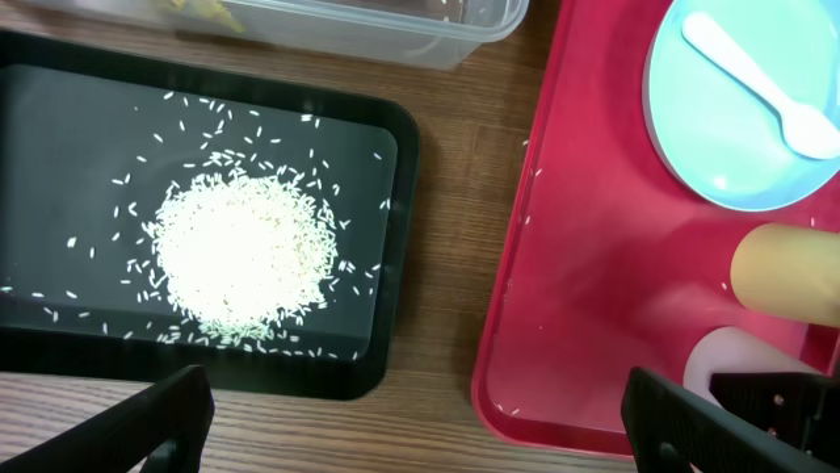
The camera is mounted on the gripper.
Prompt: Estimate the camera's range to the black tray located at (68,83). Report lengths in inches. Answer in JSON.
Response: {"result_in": 10.2}

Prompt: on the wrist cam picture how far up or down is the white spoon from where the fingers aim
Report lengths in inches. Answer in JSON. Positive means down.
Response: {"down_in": -0.1}

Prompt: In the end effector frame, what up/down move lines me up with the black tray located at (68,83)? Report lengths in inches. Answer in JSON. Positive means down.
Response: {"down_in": -1.7}

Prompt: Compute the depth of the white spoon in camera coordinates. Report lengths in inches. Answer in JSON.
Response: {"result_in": 12.8}

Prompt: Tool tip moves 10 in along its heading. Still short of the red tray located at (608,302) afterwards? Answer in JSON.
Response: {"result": false}

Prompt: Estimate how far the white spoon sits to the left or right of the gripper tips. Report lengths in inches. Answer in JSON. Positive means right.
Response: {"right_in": 11.8}

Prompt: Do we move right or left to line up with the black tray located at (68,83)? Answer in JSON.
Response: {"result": "left"}

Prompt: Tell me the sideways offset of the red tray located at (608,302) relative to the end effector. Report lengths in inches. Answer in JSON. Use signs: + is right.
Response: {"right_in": 5.7}

